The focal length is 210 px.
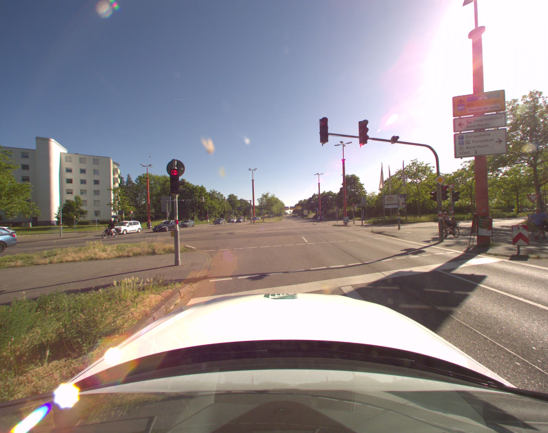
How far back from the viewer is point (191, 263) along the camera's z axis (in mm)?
7084

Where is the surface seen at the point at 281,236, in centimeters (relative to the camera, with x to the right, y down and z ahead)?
(25, 161, 1585)

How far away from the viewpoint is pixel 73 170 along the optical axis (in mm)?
53126

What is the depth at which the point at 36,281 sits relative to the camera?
5.49 metres

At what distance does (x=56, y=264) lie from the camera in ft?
25.6

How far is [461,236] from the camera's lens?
44.7 ft

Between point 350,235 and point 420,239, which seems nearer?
point 420,239

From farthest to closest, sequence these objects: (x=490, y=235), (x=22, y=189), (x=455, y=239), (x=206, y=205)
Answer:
(x=206, y=205) > (x=22, y=189) > (x=490, y=235) > (x=455, y=239)

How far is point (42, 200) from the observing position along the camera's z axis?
1864 inches

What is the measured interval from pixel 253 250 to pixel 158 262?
3848 millimetres

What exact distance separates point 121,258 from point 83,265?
1233 mm

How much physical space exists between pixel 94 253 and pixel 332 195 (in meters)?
69.7

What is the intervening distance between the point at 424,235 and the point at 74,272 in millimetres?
18360

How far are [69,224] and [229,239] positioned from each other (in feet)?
166

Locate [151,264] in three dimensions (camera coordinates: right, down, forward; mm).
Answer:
(-4363, 1662, 7062)

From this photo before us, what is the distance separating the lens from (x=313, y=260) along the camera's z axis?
23.7ft

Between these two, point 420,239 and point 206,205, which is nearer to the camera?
point 420,239

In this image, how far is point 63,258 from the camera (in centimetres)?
828

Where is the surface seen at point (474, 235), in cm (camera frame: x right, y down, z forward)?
(977, 100, 1018)

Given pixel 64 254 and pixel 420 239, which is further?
pixel 420 239

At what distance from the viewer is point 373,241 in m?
12.2

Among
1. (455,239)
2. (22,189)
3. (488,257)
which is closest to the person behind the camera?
(488,257)

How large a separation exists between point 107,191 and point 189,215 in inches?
854
